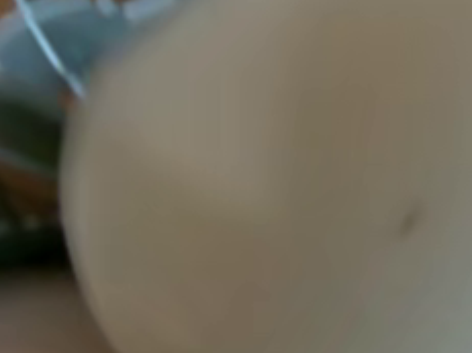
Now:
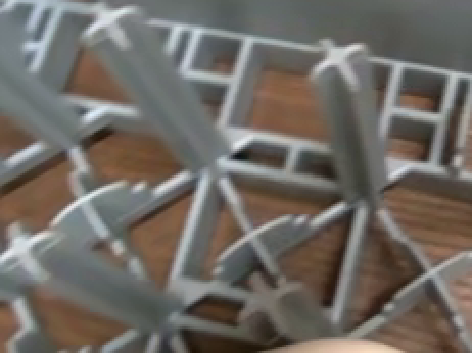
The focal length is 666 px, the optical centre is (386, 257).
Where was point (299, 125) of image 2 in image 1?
out of view
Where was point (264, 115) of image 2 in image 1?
out of view
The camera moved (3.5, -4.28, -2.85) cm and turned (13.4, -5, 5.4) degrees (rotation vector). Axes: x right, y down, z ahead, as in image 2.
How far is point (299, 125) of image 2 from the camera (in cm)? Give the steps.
Same point in image 1: out of view, so can't triangulate
Depth ≈ 22.7 cm
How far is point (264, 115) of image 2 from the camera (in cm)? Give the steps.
Same point in image 1: out of view, so can't triangulate
Depth ≈ 22.9 cm
